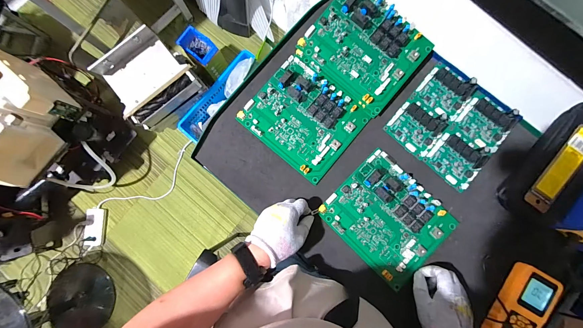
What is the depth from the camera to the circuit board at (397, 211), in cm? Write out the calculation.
Opposite edges: (346, 178), (429, 257)
Physical size across the view ≈ 20.7 cm
Apparent size = √((429 − 346)² + (257 − 178)²) = 115 px
Focal length ≈ 260 px
Distance from the camera = focal length × physical size / apparent size = 260 × 20.7 / 115 = 46.8 cm
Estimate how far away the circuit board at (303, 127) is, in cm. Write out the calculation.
Opposite edges: (265, 84), (344, 150)
Physical size across the view ≈ 19.8 cm
Apparent size = √((344 − 265)² + (150 − 84)²) = 103 px
Distance from the camera = focal length × physical size / apparent size = 260 × 19.8 / 103 = 50.0 cm
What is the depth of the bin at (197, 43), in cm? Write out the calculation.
Opposite edges: (182, 33), (213, 57)
Physical size across the view ≈ 18.2 cm
Apparent size = √((213 − 182)² + (57 − 33)²) = 39 px
Distance from the camera = focal length × physical size / apparent size = 260 × 18.2 / 39 = 121.3 cm
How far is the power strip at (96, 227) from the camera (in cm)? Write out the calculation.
Opposite edges: (97, 208), (91, 247)
Physical size across the view ≈ 20.9 cm
Apparent size = √((97 − 91)² + (247 − 208)²) = 39 px
Distance from the camera = focal length × physical size / apparent size = 260 × 20.9 / 39 = 139.3 cm
